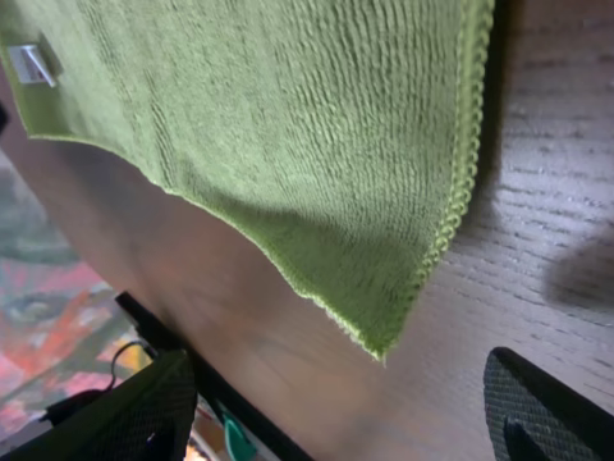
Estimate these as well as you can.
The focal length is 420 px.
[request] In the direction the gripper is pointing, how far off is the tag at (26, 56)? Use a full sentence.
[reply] Looking down the gripper's axis, the fingertips are behind the tag at (26, 56) by 18.7 centimetres.
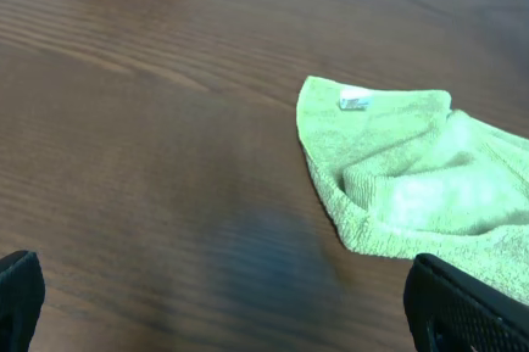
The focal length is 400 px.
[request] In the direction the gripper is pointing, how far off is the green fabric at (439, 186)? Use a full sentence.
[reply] Looking down the gripper's axis, the fingertips are behind the green fabric at (439, 186) by 17.4 centimetres.
